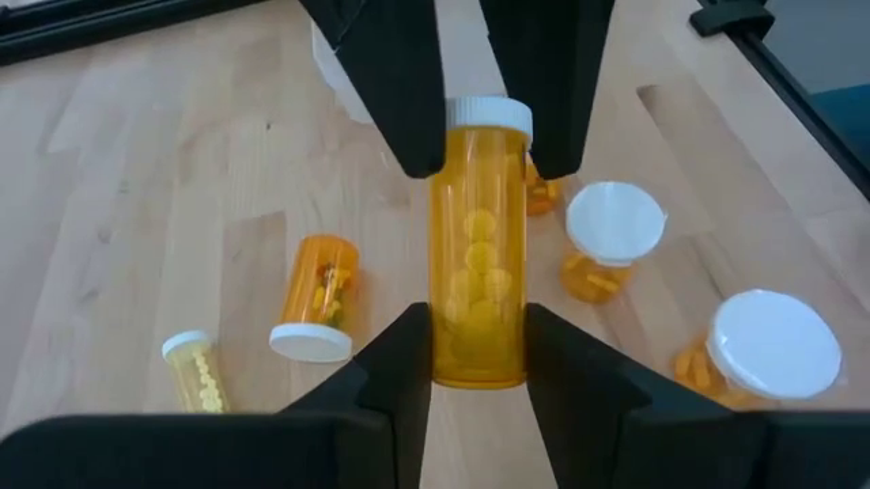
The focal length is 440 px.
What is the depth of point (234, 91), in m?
0.40
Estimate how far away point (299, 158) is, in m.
0.35
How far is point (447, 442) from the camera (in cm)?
23.6
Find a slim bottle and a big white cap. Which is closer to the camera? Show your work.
Slim bottle: pixel (479, 185), depth ≈ 9.5 cm
Big white cap: pixel (771, 341), depth ≈ 17.6 cm
Compare the depths: 9.5 < 17.6
Closer: slim bottle
